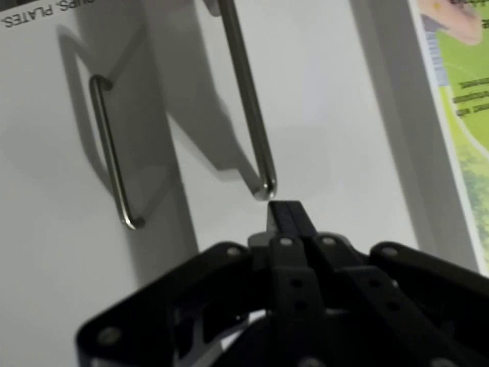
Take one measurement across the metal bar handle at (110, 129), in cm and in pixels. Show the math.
True span: about 11.2 cm
Opposite edges: (98, 75), (133, 230)
Apparent span = sqrt((133 - 98)^2 + (230 - 75)^2) = 159 px
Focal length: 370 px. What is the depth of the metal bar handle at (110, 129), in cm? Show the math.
Depth = focal length * true span / apparent span = 370 * 11.2 / 159 = 26.1 cm
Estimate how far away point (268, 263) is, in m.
0.118
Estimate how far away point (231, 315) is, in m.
0.122
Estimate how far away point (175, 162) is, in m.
0.269
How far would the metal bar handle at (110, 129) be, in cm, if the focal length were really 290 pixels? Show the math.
Depth = focal length * true span / apparent span = 290 * 11.2 / 159 = 20.4 cm
